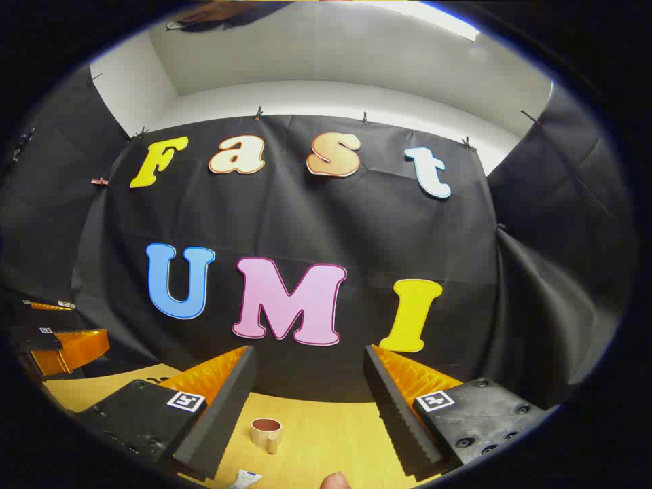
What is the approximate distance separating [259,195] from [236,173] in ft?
0.48

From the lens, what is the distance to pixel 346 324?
63.8 cm

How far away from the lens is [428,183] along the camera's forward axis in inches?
28.60

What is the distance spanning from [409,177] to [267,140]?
0.56 m

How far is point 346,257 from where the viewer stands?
2.237 feet

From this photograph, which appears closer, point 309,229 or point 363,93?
point 309,229

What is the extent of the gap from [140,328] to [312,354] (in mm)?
688

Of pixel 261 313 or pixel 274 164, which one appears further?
pixel 274 164

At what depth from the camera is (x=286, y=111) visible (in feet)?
2.76

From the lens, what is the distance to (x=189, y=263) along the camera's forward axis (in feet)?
2.07

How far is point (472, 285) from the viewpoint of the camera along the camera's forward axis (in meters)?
0.66

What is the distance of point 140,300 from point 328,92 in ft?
4.65

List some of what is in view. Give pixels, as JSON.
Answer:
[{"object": "desktop", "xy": [322, 441]}, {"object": "toothpaste", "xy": [244, 479]}, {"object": "cup", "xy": [266, 432]}]

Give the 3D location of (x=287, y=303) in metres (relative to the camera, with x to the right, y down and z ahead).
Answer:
(-0.115, 0.205, 0.635)

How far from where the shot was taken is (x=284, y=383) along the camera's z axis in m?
0.60

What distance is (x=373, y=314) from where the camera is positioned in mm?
647

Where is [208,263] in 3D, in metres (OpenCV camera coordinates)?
(-0.380, 0.068, 0.636)
